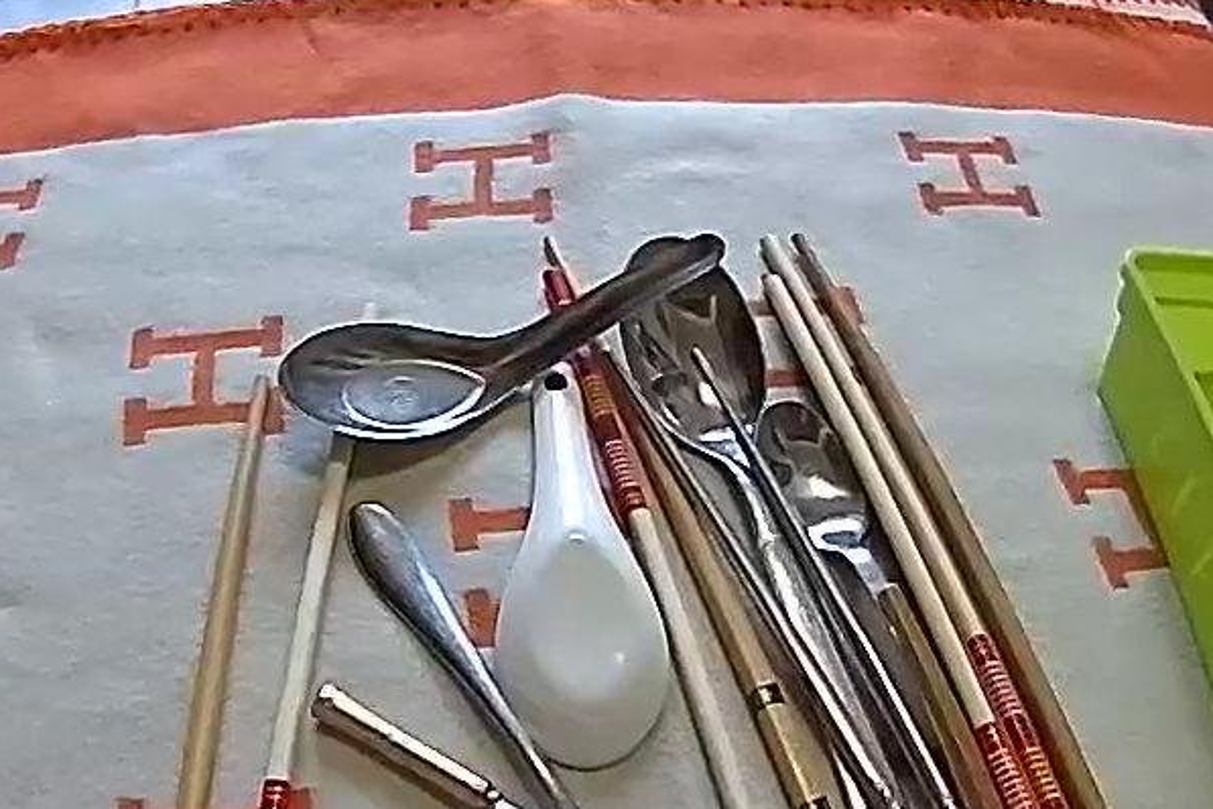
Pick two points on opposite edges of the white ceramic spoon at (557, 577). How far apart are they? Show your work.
Actual size ≈ 3.2 cm
Endpoints: (502, 599), (631, 549)
Size in the image = sqrt((631 - 502)^2 + (599 - 549)^2) = 138 px
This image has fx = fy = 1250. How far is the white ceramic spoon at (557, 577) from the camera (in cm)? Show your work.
Distance = focal length * actual size / size in the image = 1250 * 3.2 / 138 = 29.0 cm
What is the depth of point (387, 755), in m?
0.28
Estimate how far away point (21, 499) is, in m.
0.33
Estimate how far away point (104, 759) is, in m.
0.28
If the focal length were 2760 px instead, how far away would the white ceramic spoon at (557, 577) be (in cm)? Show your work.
Distance = focal length * actual size / size in the image = 2760 * 3.2 / 138 = 64.0 cm
